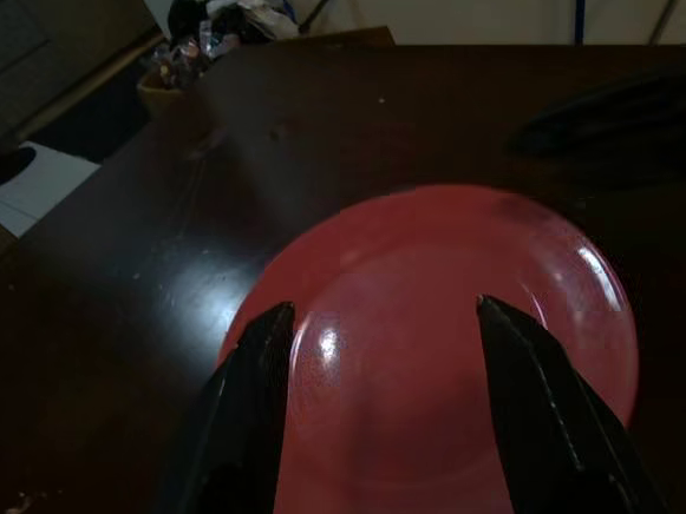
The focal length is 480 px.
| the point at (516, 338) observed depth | 88 millimetres |
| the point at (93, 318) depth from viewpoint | 375 millimetres |
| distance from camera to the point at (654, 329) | 209 millimetres |
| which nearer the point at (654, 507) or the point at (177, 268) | The point at (654, 507) |
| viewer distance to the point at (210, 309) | 332 millimetres |
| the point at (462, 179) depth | 325 millimetres |
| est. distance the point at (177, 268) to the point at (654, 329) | 320 millimetres |
